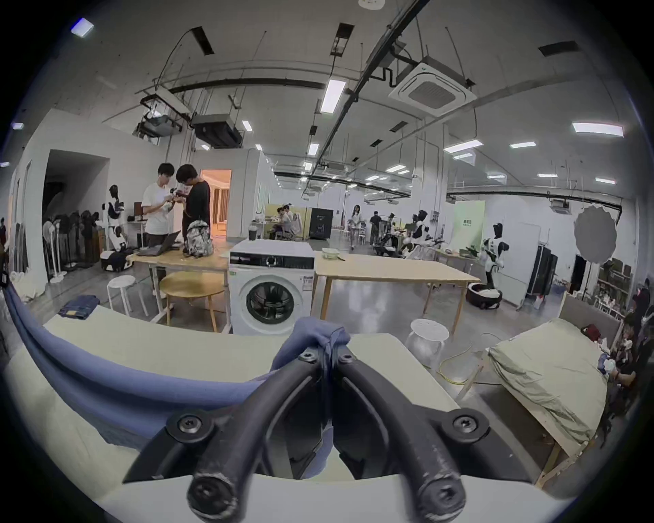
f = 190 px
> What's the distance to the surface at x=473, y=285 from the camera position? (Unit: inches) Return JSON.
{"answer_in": 117.9}
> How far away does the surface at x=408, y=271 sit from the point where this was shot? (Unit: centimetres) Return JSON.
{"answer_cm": 168.5}
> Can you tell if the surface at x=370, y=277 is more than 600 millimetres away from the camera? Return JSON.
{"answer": true}
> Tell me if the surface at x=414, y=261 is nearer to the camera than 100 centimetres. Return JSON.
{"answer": false}
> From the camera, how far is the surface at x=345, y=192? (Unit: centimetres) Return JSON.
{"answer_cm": 795.4}
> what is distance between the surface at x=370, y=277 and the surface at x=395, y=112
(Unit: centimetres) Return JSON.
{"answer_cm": 685.9}
